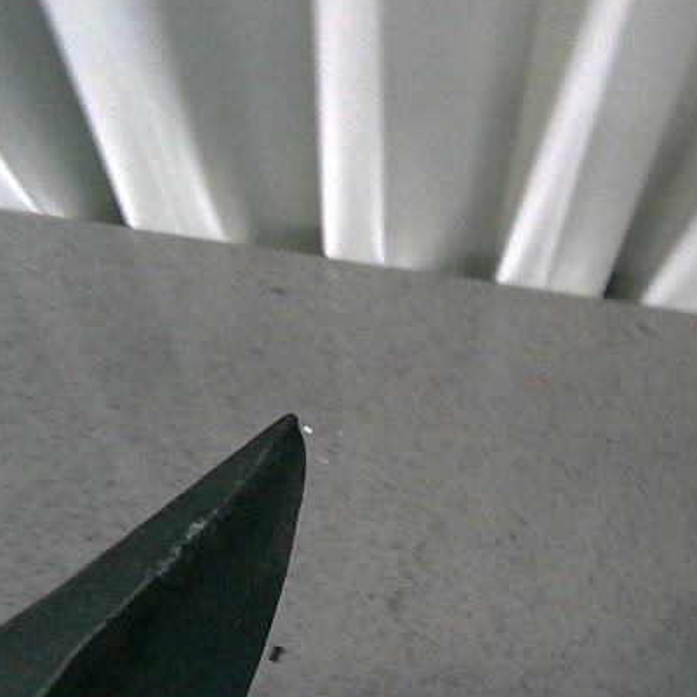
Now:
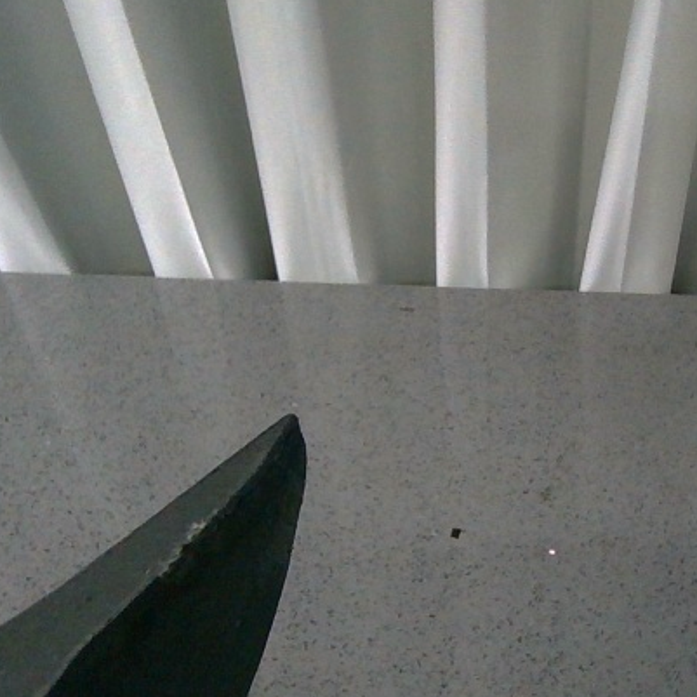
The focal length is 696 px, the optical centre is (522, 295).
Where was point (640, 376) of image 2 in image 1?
[540, 426]
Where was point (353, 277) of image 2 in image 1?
[218, 234]
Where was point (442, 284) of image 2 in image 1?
[330, 254]
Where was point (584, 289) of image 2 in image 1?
[502, 281]
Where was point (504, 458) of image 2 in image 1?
[355, 541]
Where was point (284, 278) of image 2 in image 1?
[132, 226]
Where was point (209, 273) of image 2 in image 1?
[33, 209]
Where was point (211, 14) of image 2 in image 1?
out of view
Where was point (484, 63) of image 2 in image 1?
[376, 17]
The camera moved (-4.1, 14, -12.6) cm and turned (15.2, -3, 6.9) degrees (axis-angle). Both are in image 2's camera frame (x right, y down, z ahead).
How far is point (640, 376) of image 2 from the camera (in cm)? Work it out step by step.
Match in image 1: (540, 426)
Lens distortion: small
With the camera's turn undone = (540, 426) rotated by (-15.2, 3, -6.9) degrees = (609, 627)
Disparity in y = 627 - 376 = 251 px
Pixels from centre = 627 - 295 = 332 px
Depth = (focal length * move down - pixels from centre * move ahead) / disparity = (696 * 14 - 332 * (-12.6)) / 251 = (9744 - (-4183.2)) / 251 = 13927.2 / 251 = 55.5 cm
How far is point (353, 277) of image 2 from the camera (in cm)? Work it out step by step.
Match in image 1: (218, 234)
Lens distortion: small
With the camera's turn undone = (218, 234) rotated by (-15.2, 3, -6.9) degrees = (261, 454)
Disparity in y = 454 - 277 = 177 px
Pixels from centre = 454 - 295 = 159 px
Depth = (focal length * move down - pixels from centre * move ahead) / disparity = (696 * 14 - 159 * (-12.6)) / 177 = (9744 - (-2003.4)) / 177 = 11747.4 / 177 = 66.4 cm
